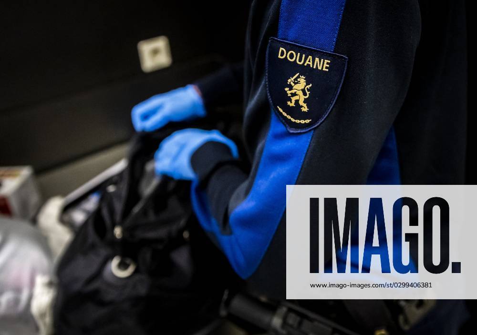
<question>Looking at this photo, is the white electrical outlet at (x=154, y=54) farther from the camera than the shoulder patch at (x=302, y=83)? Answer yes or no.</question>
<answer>yes</answer>
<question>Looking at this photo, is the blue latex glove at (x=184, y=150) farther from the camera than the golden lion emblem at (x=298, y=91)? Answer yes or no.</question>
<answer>yes</answer>
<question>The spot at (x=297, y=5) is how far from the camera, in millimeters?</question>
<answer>Estimated at 612 mm.</answer>
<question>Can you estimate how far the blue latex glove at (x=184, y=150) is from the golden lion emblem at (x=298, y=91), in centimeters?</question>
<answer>Somewhere around 27.6 cm.</answer>
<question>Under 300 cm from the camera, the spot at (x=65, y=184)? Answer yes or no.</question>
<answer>yes</answer>
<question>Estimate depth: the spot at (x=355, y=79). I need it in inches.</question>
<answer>Approximately 24.3 in.</answer>
